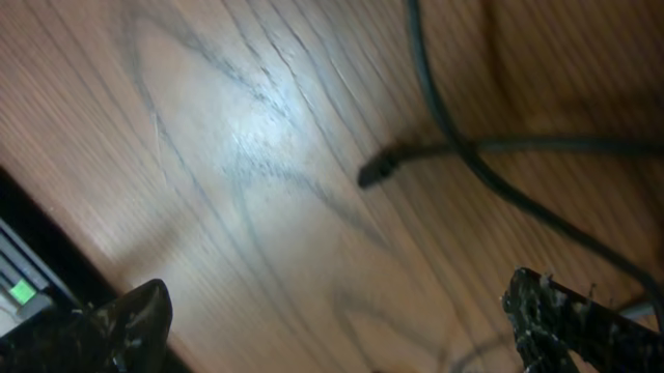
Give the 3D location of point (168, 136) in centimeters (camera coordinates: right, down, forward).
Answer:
(-9.1, -2.8, 19.1)

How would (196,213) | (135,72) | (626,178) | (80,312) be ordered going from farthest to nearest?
(80,312) > (196,213) > (135,72) > (626,178)

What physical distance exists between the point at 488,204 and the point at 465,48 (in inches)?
2.80

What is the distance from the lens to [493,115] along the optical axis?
143 mm

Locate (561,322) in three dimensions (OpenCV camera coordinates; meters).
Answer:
(0.050, 0.030, 0.072)

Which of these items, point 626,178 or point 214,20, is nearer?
point 626,178

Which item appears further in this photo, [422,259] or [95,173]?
[95,173]

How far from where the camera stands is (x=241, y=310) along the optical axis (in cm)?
22.7

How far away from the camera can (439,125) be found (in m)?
0.15

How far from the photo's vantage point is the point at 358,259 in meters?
0.19

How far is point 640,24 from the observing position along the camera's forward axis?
120mm

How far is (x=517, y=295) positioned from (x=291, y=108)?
0.12 meters

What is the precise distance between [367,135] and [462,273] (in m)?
0.09

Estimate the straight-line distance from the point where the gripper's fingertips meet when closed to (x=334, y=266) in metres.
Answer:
0.10

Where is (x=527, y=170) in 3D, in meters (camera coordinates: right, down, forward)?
(0.088, -0.006, 0.148)

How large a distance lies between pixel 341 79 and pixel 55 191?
21.9 centimetres

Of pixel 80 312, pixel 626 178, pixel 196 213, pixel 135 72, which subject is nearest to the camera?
pixel 626 178

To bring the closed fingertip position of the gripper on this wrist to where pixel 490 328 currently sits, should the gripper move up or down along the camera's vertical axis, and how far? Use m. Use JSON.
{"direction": "down", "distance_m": 0.044}

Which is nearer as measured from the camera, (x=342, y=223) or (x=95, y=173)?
(x=342, y=223)

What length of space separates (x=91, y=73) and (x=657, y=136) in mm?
273

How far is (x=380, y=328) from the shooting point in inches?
7.96

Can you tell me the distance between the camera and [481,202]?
15.8 cm

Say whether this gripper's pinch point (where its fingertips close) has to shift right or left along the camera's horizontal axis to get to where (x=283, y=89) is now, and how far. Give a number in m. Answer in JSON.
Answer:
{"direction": "left", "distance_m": 0.022}

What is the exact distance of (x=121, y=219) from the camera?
22.6 centimetres

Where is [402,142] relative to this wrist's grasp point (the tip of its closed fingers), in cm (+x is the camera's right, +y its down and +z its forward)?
(3.4, -5.5, 6.3)

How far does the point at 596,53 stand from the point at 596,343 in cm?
11.4

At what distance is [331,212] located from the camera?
181mm
